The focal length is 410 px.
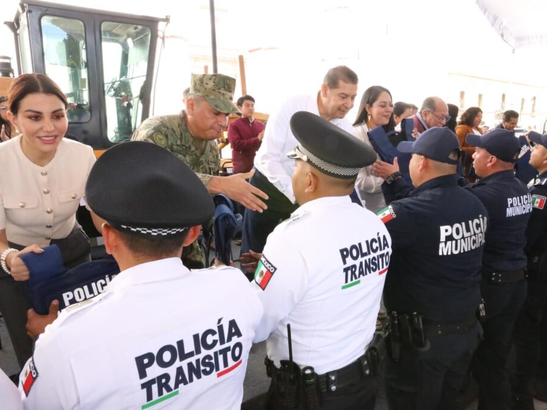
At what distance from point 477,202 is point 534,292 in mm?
1338

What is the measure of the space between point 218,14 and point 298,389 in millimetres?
21771

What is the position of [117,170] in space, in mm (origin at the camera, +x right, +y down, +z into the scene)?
(-392, -86, 1044)

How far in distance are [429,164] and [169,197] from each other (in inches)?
62.1

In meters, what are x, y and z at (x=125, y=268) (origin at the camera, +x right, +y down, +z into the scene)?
(-0.38, 0.16, 1.06)

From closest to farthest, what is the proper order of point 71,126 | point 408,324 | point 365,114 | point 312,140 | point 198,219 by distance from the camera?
point 198,219
point 312,140
point 408,324
point 365,114
point 71,126

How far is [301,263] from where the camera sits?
1.42 metres

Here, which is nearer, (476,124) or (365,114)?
(365,114)

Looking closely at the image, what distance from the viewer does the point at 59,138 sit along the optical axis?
204cm

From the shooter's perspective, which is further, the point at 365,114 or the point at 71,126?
the point at 71,126

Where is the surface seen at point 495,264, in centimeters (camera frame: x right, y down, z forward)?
(137, 37, 248)

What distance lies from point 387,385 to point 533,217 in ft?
5.65

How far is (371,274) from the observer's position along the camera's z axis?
160cm

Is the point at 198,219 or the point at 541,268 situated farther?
the point at 541,268

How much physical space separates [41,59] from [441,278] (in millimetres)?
4655

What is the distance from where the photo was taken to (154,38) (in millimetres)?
5075

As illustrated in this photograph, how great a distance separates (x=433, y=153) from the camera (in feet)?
6.92

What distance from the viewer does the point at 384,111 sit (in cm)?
357

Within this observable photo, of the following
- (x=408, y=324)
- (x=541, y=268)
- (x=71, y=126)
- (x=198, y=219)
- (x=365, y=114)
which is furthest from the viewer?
(x=71, y=126)

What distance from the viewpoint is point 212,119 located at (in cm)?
238

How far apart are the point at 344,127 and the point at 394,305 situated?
4.61 ft

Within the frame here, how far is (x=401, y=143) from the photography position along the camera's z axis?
2.71 m

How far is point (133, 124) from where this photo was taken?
532 cm
